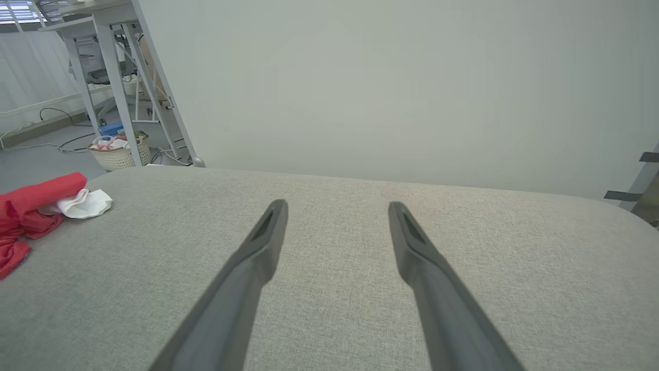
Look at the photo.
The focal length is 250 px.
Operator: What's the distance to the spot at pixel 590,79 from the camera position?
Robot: It's about 42.9 centimeters away.
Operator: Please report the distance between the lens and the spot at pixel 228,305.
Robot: I'd estimate 6.6 centimeters.
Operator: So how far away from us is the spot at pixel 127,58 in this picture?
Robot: About 217.0 centimeters.
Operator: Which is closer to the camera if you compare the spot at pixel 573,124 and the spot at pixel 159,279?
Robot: The spot at pixel 159,279 is the nearer one.
